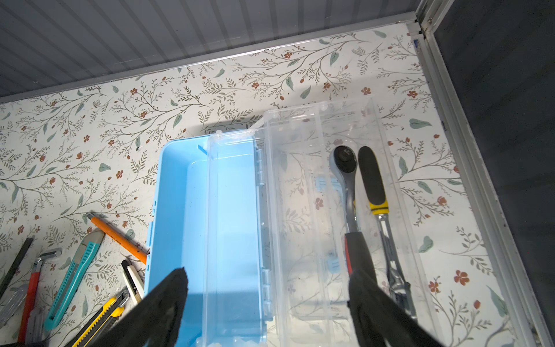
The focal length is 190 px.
the light-blue tool kit box at (247, 224) left/right from fingers: 3.0 centimeters left
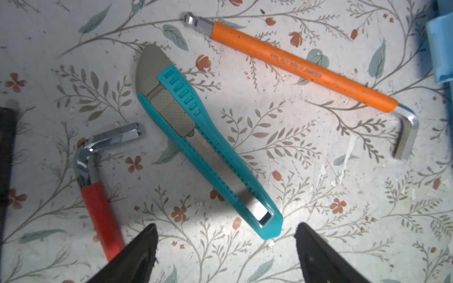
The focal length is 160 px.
the teal utility knife at (169, 98) left/right from fingers: 3.7 centimeters left
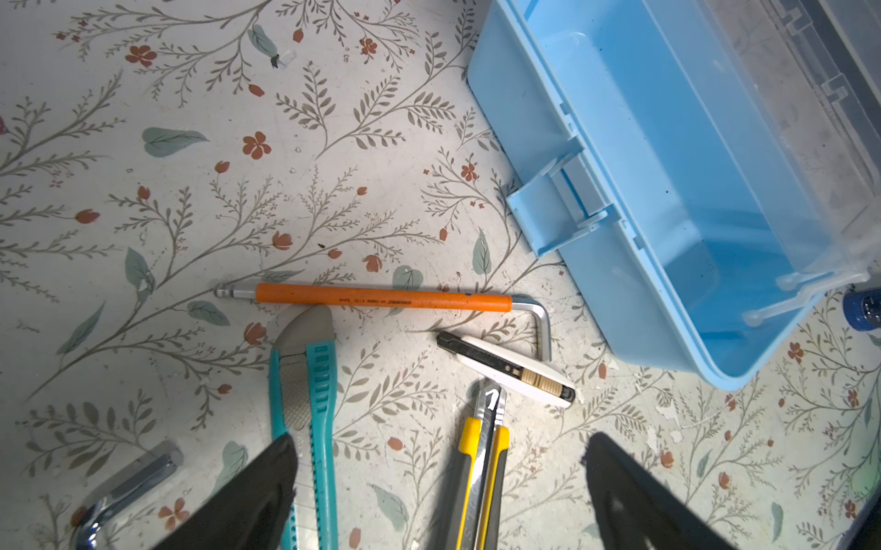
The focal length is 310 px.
the teal knife at (304, 350) left/right from fingers: 7.4 centimeters left
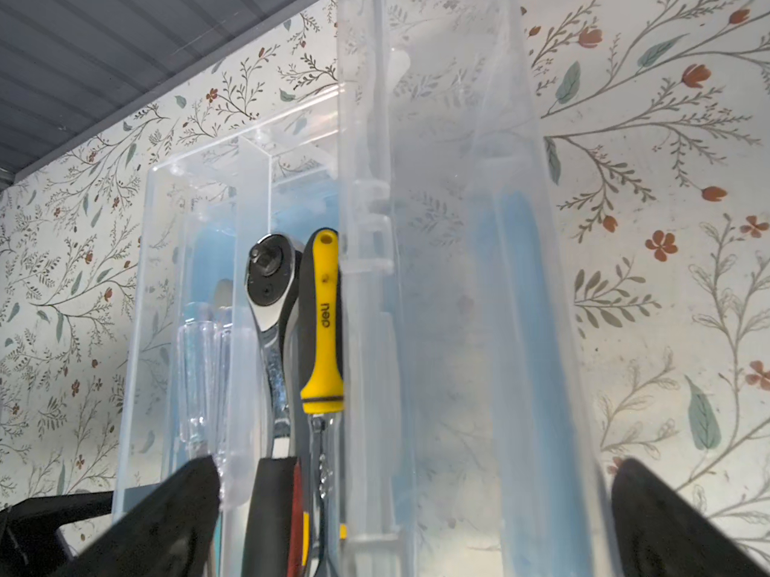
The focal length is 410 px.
the yellow-black handle at (320, 293) left/right from fingers: 3.3 centimeters left
